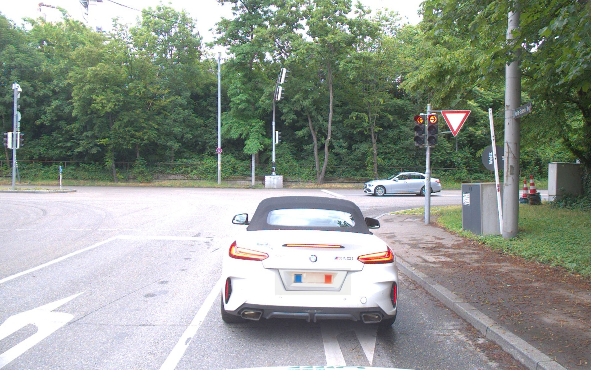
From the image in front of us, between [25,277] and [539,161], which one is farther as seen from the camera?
[539,161]

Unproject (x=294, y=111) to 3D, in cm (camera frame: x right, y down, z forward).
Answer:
(-51, -550, 4067)

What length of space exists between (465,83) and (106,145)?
33.3 metres

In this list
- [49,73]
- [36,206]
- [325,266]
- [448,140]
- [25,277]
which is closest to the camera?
[325,266]

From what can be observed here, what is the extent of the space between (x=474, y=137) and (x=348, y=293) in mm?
40155

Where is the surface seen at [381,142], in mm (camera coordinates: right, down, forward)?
(6999, -3234, 42718)

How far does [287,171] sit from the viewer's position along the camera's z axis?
41017 millimetres

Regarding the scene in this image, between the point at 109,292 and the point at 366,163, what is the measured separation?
35.9 meters

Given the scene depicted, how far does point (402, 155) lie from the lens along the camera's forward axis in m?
41.4

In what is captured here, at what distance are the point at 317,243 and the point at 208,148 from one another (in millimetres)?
39225

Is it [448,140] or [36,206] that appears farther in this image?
[448,140]

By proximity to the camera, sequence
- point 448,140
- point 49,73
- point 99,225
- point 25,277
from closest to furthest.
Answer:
point 25,277, point 99,225, point 49,73, point 448,140

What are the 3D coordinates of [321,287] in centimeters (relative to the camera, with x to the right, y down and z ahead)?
(20, 93, 460)

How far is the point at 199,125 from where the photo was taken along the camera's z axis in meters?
43.9

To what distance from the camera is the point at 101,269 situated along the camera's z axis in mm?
8042

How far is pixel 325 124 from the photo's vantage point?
39987 millimetres

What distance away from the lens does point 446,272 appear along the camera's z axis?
788 centimetres

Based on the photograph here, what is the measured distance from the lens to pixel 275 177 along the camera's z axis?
39.1 meters

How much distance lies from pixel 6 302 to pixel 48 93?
36.8 m

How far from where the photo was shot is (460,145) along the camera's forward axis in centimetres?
4580

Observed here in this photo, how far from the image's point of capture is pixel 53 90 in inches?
1503

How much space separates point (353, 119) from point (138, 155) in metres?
17.3
